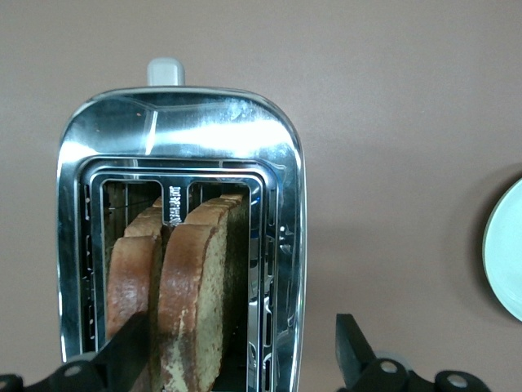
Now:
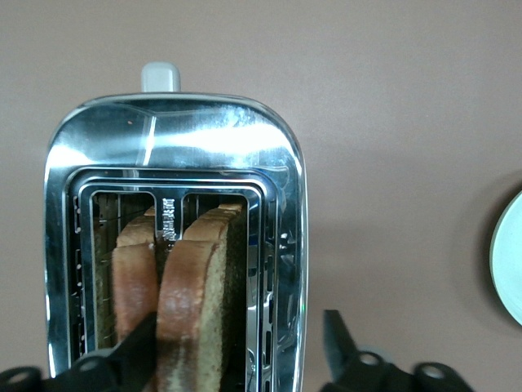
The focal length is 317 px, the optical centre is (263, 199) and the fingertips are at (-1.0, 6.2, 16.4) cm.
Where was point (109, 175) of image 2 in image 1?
[118, 165]
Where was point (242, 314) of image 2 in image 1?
[243, 300]
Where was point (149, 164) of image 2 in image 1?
[157, 154]
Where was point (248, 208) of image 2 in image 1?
[250, 197]
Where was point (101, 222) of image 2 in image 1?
[110, 210]
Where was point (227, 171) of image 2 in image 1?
[230, 160]
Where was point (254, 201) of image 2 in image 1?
[255, 189]
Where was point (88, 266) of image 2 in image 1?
[98, 251]
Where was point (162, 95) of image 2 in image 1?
[168, 88]
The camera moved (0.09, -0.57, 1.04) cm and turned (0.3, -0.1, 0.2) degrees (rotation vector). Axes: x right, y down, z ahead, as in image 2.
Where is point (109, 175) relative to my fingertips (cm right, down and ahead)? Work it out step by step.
Match in image 1: (118, 165)
Lens distortion: small
With the camera's turn undone = (118, 165) rotated by (-0.3, 0.1, -0.2) degrees = (119, 167)
Disparity in x = 119 - 109 = 10 px
Pixels from centre = 119 - 263 = -144 px
Depth = (focal length * move right - pixels from centre * move ahead) / disparity = (317 * 0.09 - (-144) * 1.04) / 10 = (28.53 - (-149.76)) / 10 = 178.29 / 10 = 17.8 cm
Right of the camera = (x - centre x) * depth / focal length = (109 - 263) * 17.8 / 317 = -8.6 cm
Down from the camera = (y - centre y) * depth / focal length = (175 - 199) * 17.8 / 317 = -1.3 cm
From the fingertips = (right, down, depth) - fingertips = (-8.6, -1.3, 17.8) - (-1.0, 6.2, 16.4) = (-7.6, -7.5, 1.4) cm
Would closing now pinch that exact spot? no
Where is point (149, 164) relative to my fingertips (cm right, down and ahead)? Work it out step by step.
Match in image 1: (157, 154)
Lens distortion: small
With the camera's turn undone = (157, 154) rotated by (-0.3, 0.1, -0.2) degrees = (158, 156)
Disparity in x = 158 - 149 = 9 px, too small to triangulate
Estimated depth ≈ 17.0 cm
Right of the camera = (x - centre x) * depth / focal length = (149 - 263) * 17.0 / 317 = -6.1 cm
Down from the camera = (y - centre y) * depth / focal length = (164 - 199) * 17.0 / 317 = -1.9 cm
From the fingertips = (right, down, depth) - fingertips = (-6.1, -1.9, 17.0) - (-1.0, 6.2, 16.4) = (-5.1, -8.1, 0.6) cm
Would closing now pinch that exact spot? no
